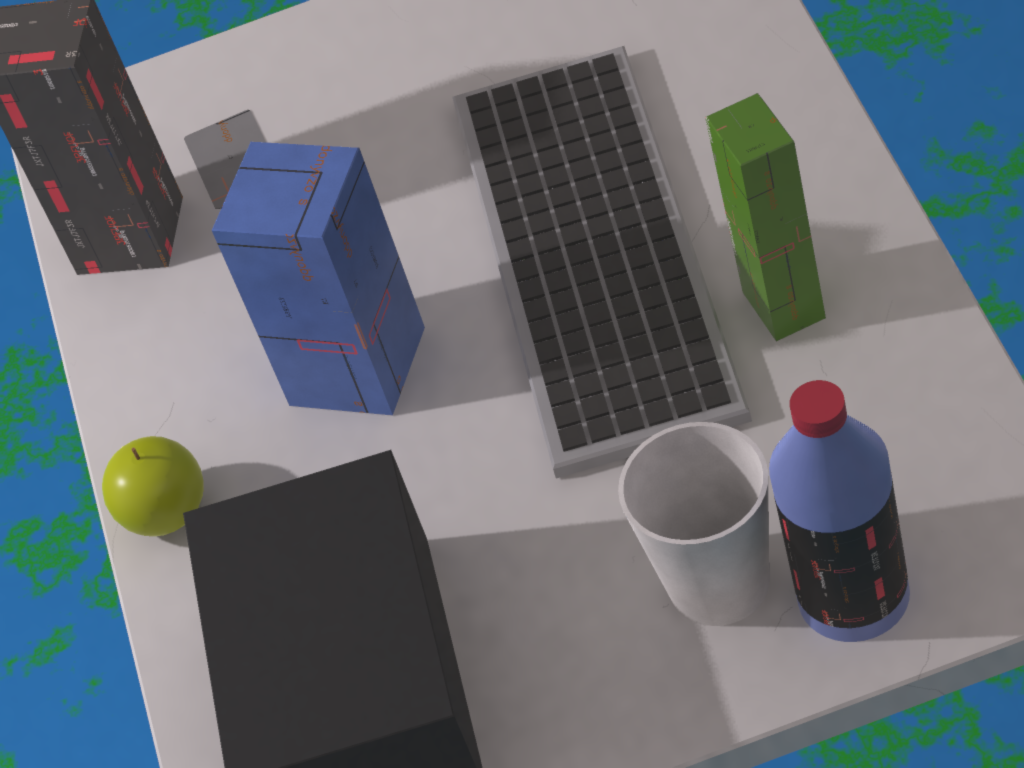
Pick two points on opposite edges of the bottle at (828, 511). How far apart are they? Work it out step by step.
Physical span: about 6.5 cm
Edges: (780, 520), (895, 500)
Span in the image = sqrt((895 - 780)^2 + (520 - 500)^2) = 117 px
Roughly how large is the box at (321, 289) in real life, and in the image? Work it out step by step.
Physical span: about 19.7 cm
Edges: (268, 143), (367, 412)
Span in the image = sqrt((367 - 268)^2 + (412 - 143)^2) = 287 px
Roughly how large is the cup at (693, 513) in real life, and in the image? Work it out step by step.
Physical span: about 12.3 cm
Edges: (693, 422), (693, 621)
Span in the image = 621 - 422 = 199 px
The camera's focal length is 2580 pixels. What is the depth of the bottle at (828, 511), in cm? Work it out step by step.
Depth = focal length * physical span / span in the image = 2580 * 6.5 / 117 = 143.3 cm
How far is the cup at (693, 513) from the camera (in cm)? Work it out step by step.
Depth = focal length * physical span / span in the image = 2580 * 12.3 / 199 = 159.5 cm
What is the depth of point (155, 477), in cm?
164.2
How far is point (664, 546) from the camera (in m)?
1.474
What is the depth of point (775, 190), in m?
1.578
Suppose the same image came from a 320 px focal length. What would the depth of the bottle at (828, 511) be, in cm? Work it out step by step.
Depth = focal length * physical span / span in the image = 320 * 6.5 / 117 = 17.8 cm
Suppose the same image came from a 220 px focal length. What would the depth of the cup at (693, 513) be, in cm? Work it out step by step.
Depth = focal length * physical span / span in the image = 220 * 12.3 / 199 = 13.6 cm
